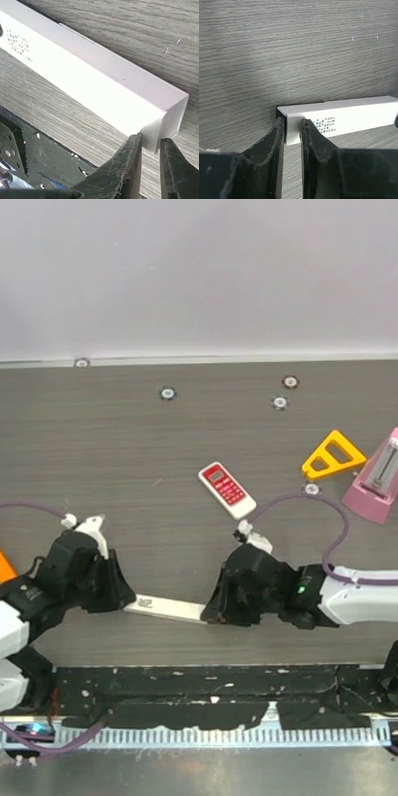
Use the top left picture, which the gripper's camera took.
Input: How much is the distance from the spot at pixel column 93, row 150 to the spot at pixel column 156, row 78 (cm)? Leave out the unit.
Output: 10.8
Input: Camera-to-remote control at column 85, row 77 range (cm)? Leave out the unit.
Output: 16.2
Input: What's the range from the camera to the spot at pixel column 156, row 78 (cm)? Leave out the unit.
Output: 15.1
